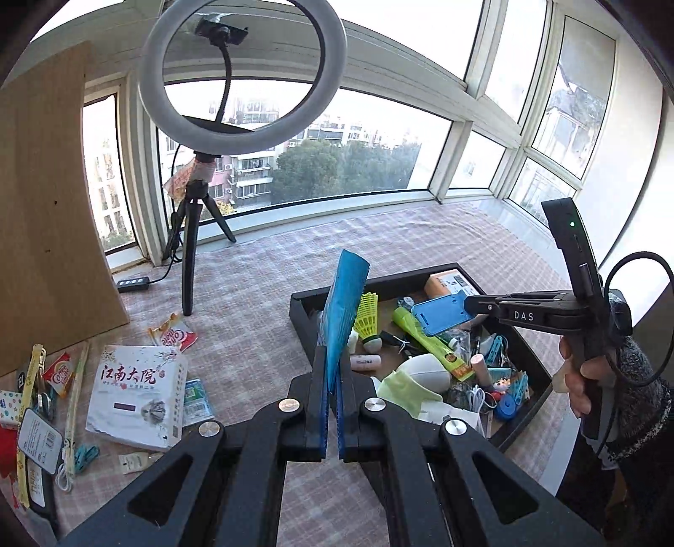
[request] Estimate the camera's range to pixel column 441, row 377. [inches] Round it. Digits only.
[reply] 11
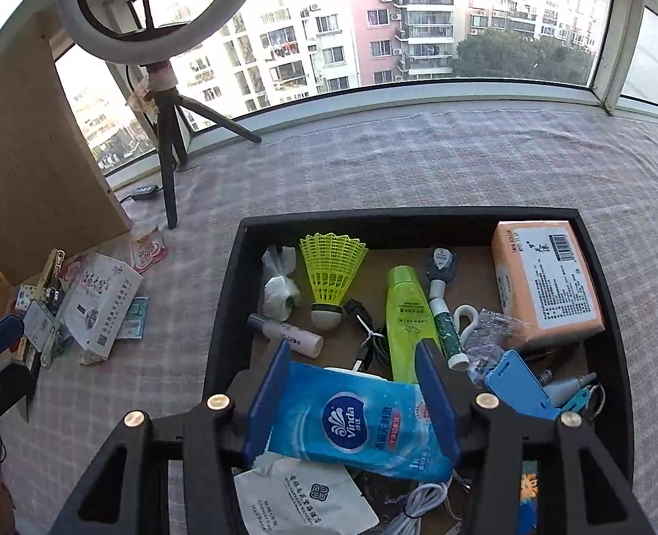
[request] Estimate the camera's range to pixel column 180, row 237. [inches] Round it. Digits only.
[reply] 14
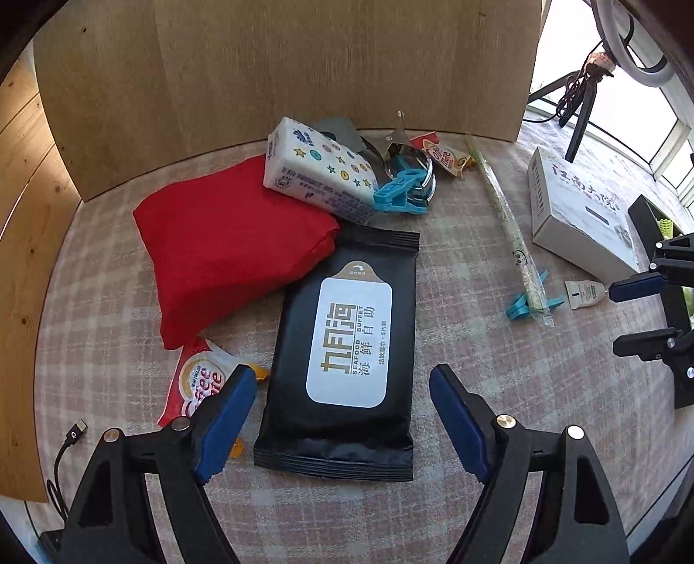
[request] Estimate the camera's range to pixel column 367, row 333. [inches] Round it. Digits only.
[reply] 5
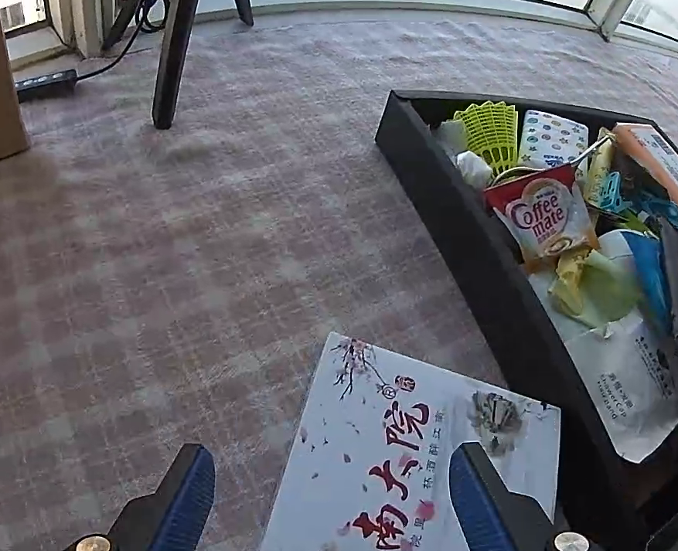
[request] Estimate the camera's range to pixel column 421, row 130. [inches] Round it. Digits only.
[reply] 11
